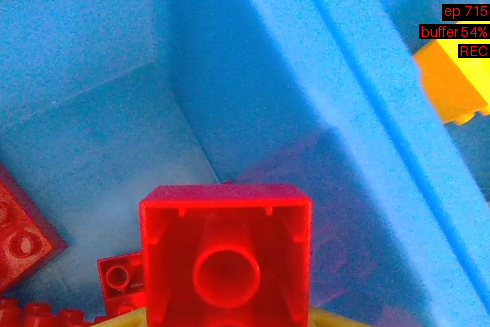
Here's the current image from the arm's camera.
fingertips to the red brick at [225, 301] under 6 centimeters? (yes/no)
Yes

